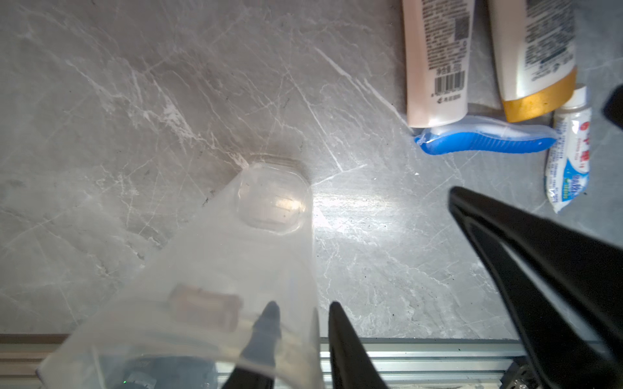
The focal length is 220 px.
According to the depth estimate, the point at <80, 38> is 140 mm from the camera.
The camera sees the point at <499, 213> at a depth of 76 mm.
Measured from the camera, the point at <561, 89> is 145 mm away.
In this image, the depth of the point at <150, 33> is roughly 141 mm.
